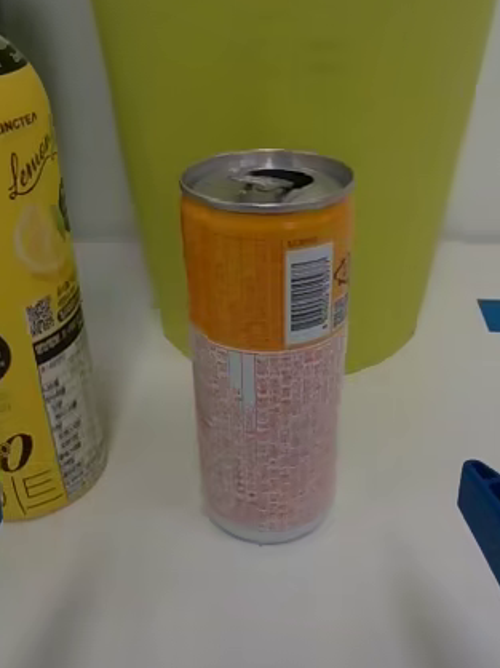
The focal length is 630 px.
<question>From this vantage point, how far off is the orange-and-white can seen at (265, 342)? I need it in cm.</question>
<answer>Close to 18.4 centimeters.</answer>
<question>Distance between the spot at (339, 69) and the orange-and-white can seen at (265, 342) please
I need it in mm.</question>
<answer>Roughly 117 millimeters.</answer>
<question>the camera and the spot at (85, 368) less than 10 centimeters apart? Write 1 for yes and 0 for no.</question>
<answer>0</answer>
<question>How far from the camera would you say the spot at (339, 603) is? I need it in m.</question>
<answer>It's roughly 0.217 meters from the lens.</answer>
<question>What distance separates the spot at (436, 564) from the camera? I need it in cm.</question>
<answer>Roughly 23.0 centimeters.</answer>
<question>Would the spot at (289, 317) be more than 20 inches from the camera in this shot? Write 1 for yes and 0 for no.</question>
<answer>0</answer>
